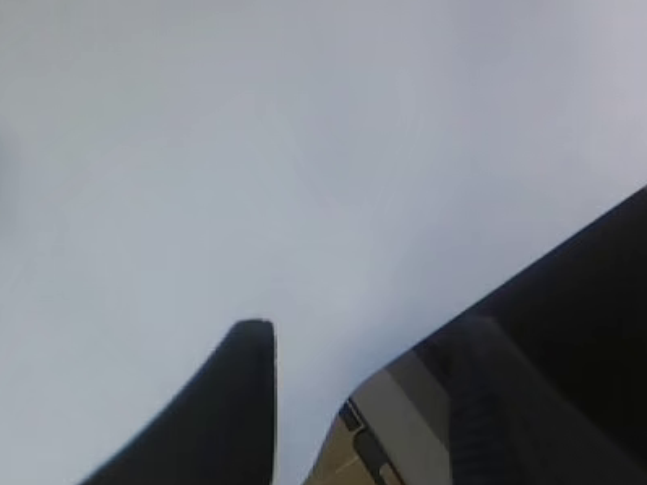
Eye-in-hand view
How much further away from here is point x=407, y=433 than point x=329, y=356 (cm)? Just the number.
40.3
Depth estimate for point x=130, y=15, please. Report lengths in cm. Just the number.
30.7
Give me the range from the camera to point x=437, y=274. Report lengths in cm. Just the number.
34.3
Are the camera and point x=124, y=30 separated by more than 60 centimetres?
no
